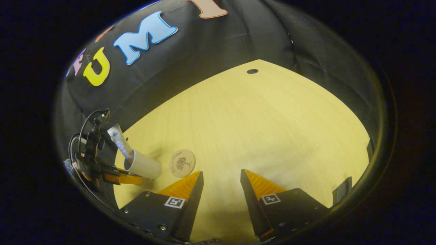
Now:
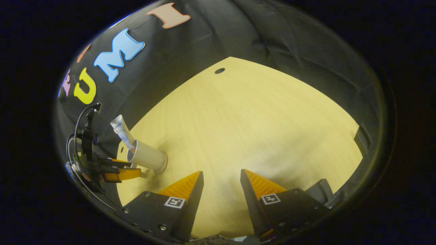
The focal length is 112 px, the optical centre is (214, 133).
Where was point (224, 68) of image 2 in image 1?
[257, 70]
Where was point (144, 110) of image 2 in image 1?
[159, 100]
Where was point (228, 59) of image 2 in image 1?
[258, 61]
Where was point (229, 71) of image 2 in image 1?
[262, 73]
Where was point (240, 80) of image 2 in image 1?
[277, 83]
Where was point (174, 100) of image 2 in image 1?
[200, 93]
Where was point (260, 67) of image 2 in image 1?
[294, 75]
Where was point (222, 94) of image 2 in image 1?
[261, 94]
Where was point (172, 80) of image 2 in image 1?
[198, 72]
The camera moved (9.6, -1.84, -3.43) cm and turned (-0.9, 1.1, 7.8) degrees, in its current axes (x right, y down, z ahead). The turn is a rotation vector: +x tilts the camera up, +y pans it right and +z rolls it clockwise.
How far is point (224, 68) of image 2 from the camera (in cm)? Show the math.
Same point in image 1: (257, 70)
Lens distortion: too large to triangulate
Estimated depth ≈ 45.6 cm
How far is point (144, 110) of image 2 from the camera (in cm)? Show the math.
Same point in image 1: (159, 100)
Lens distortion: too large to triangulate
Estimated depth ≈ 64.8 cm
